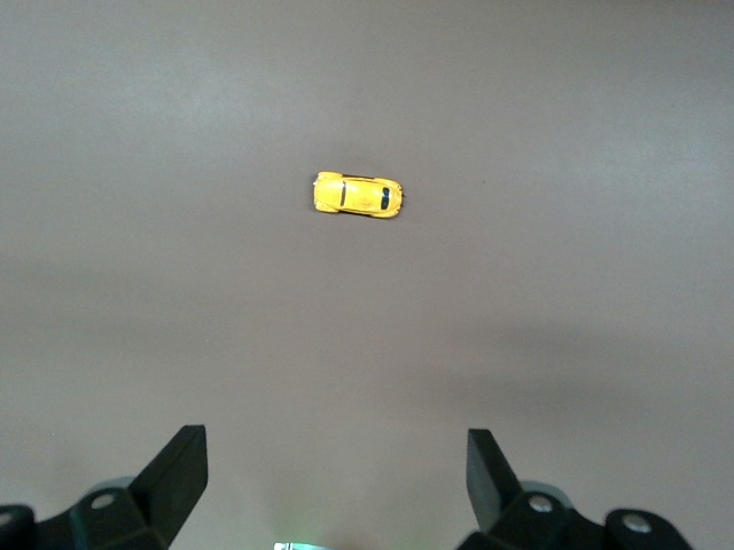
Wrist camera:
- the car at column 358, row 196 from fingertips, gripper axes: Right 1 millimetre, up 111 millimetres, forward 369 millimetres.
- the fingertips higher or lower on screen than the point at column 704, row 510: Higher.
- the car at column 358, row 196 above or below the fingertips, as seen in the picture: Above.
